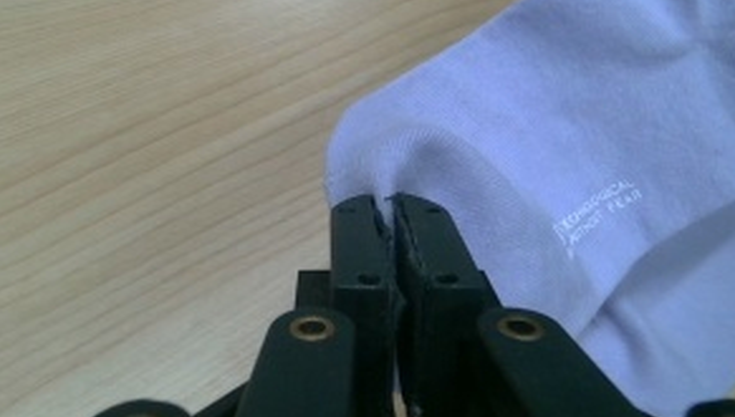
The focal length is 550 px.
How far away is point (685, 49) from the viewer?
0.149 metres

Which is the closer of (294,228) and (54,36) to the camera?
(294,228)

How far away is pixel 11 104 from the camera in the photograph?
0.671ft

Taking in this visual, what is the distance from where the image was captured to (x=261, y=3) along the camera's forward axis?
24.8 centimetres

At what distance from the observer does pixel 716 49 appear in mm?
149

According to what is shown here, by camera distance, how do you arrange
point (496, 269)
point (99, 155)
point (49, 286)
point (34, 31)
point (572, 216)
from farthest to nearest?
point (34, 31) → point (99, 155) → point (49, 286) → point (572, 216) → point (496, 269)

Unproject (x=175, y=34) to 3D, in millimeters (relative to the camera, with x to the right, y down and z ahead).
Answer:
(-84, -76, 233)

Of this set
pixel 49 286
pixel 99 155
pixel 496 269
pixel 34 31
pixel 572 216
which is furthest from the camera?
pixel 34 31

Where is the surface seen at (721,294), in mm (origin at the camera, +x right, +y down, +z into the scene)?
(128, 31, 208)

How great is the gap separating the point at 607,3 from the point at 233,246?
0.445 ft

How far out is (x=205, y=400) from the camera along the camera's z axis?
0.542 feet

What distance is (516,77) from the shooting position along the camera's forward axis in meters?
0.156

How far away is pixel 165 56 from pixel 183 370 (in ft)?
0.431

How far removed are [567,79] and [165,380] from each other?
0.485ft

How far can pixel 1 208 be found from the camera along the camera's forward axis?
18.4 cm

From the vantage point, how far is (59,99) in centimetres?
20.9

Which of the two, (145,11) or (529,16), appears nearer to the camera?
(529,16)

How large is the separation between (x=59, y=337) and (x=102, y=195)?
52 mm

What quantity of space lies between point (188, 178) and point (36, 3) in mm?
116

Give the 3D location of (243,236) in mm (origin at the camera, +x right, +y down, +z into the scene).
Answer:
(-44, 10, 193)

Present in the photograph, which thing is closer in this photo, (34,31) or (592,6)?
(592,6)

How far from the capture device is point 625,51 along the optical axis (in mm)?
149

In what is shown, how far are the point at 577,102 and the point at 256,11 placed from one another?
0.154m
